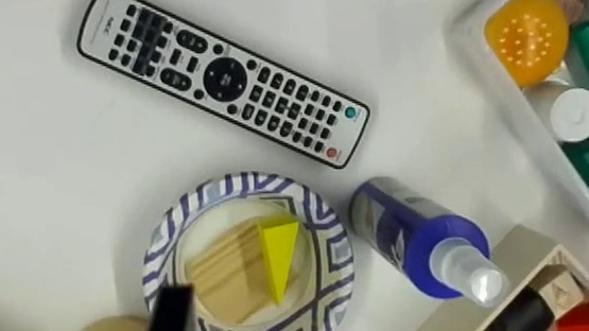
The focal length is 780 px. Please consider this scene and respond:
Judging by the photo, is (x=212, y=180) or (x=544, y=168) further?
(x=544, y=168)

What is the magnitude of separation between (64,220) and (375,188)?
8.88 inches

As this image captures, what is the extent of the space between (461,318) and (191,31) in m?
0.29

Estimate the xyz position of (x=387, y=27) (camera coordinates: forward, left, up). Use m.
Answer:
(0.586, -0.068, 0.101)

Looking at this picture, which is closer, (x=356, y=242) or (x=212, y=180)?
(x=212, y=180)

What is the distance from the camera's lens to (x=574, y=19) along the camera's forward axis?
608 millimetres

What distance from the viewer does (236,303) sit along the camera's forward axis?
1.877 ft

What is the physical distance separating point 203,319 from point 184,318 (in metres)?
0.44

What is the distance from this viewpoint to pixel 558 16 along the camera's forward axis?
23.02 inches

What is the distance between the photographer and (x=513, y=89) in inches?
20.48

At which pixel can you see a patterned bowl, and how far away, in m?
[249, 186], 0.546 m

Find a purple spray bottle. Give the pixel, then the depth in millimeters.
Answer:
[414,234], 469 millimeters

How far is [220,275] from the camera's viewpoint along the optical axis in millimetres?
568

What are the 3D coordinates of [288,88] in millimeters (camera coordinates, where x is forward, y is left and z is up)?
(560, 5, 54)

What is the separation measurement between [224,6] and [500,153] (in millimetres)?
242

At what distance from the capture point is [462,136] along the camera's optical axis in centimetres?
61.2

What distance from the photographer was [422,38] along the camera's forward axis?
593 millimetres

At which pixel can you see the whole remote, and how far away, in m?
(225, 76), 0.545 m

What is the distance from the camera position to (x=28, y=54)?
530 mm
